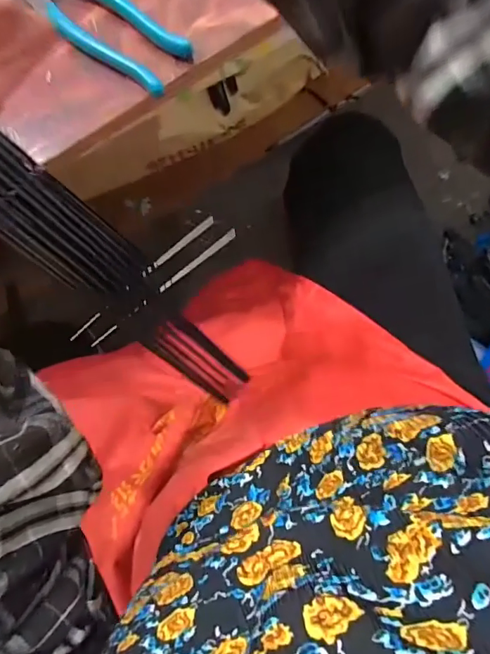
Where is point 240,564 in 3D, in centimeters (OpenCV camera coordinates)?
(-0.2, 10.9, 21.2)

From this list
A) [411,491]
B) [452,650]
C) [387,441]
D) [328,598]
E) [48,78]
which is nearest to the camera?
[452,650]

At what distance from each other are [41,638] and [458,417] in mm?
219

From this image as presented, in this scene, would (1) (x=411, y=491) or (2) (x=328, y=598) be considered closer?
(2) (x=328, y=598)

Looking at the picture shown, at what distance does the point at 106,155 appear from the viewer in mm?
964

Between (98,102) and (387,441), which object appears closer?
(387,441)

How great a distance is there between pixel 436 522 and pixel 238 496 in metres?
0.143

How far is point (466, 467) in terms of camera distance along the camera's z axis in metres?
0.189

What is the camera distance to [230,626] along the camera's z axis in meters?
0.188

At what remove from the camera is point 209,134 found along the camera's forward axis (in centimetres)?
108.6

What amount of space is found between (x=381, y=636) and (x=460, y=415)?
9.7 centimetres

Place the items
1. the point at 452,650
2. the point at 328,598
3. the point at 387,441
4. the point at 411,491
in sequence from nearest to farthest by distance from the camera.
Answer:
the point at 452,650 < the point at 328,598 < the point at 411,491 < the point at 387,441

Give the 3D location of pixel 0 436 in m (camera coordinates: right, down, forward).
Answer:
(-0.100, 0.045, 0.184)

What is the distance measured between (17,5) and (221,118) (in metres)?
0.979

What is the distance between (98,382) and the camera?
0.569 metres

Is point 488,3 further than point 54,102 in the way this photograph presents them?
No

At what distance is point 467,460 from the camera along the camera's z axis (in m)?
0.187

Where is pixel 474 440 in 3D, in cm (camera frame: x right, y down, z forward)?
(8.8, 4.4, 18.5)

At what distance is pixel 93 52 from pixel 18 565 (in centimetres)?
32.0

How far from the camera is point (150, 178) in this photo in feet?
3.791

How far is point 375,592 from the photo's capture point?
16.9 cm

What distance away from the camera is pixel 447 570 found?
0.525 ft

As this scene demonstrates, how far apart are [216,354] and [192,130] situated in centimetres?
92.2
